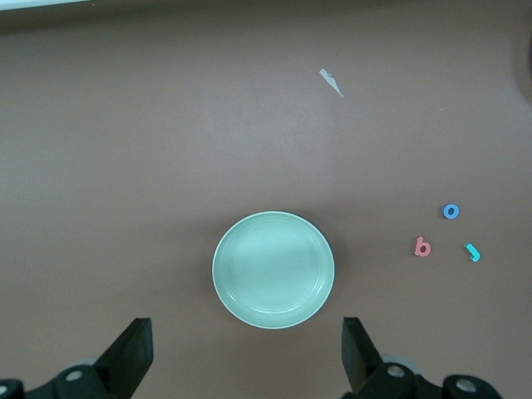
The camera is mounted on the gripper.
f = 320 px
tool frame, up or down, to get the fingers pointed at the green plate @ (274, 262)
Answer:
down
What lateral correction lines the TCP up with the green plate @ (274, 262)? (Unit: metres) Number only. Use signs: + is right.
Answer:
0.020
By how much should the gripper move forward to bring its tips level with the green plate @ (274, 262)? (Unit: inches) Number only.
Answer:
14.6
